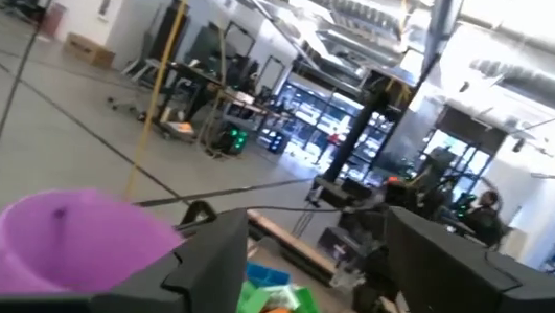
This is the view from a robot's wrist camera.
Seen from the camera, the spot at 81,259 lies at a depth of 0.38 meters.
Seen from the camera, the spot at 62,146 lies at a depth of 2.76 meters.
Seen from the camera, the spot at 9,222 lies at a depth of 0.29 meters.
Seen from the camera, the spot at 348,98 lies at a depth of 5.37 meters.
Seen from the camera, the spot at 161,148 lies at a depth of 3.96 meters.
